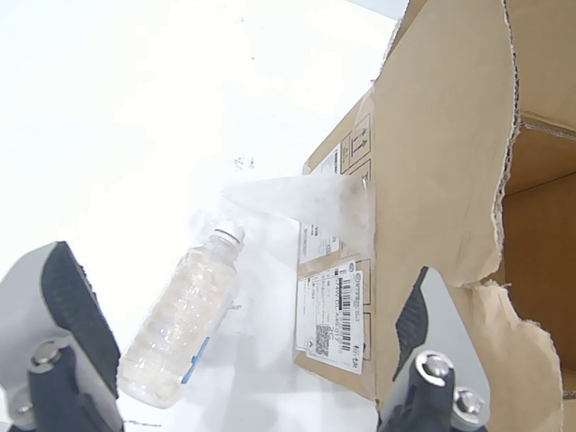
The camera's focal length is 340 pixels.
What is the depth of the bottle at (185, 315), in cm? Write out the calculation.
Physical span ≈ 18.9 cm
Edges: (138, 399), (236, 225)
Span in the image = sqrt((236 - 138)^2 + (399 - 225)^2) = 200 px
Depth = focal length * physical span / span in the image = 340 * 18.9 / 200 = 32.1 cm
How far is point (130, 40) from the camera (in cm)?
38.2
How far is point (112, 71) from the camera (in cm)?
37.2
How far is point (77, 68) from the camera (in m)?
0.364
